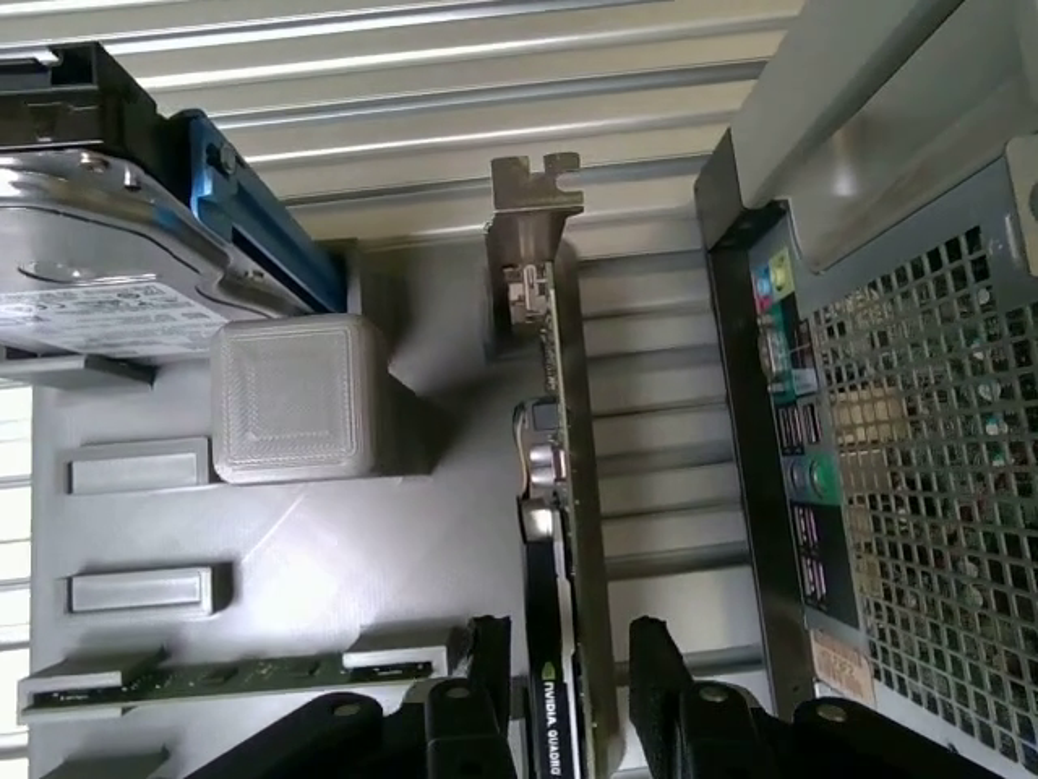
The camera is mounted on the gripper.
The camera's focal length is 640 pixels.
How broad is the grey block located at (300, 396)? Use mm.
30 mm
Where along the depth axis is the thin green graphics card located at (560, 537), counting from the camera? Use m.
0.170 m
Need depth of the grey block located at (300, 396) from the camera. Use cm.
10.8 cm
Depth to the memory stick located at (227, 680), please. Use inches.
8.7 in
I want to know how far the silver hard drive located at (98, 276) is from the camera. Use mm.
148 mm
